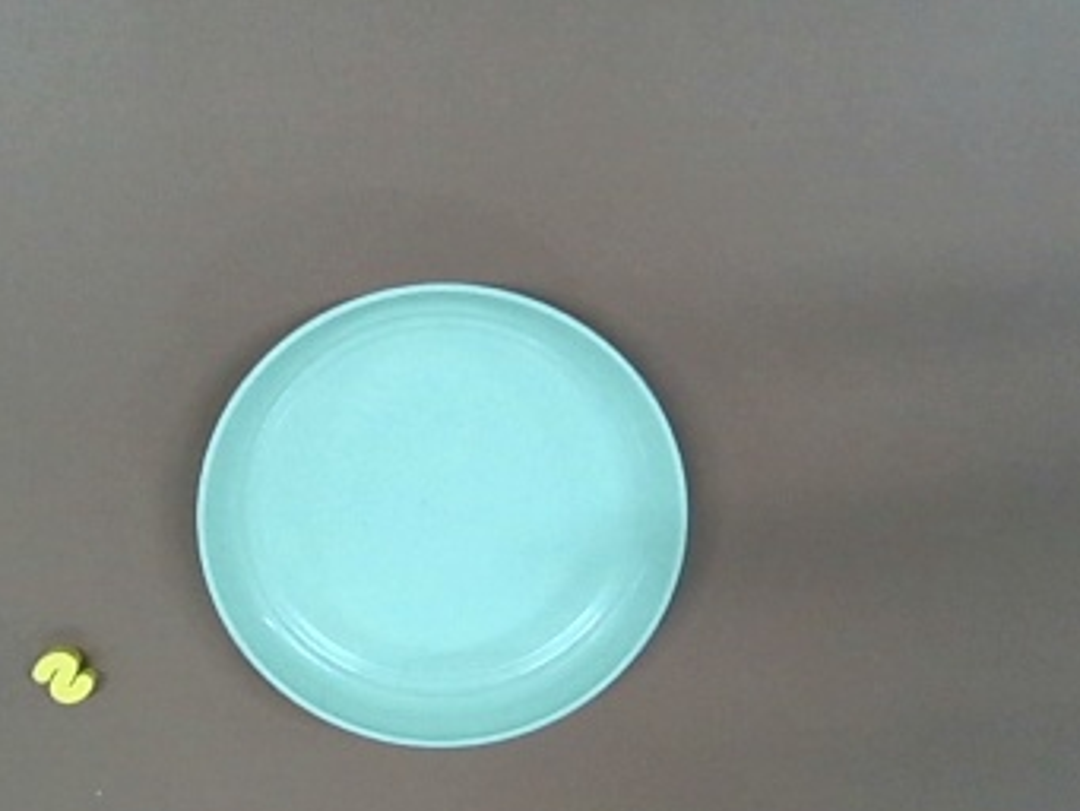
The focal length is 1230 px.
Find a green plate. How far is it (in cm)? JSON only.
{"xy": [444, 514], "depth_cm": 51.9}
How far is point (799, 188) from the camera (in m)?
0.487
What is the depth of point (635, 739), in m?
0.562
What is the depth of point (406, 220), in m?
0.482
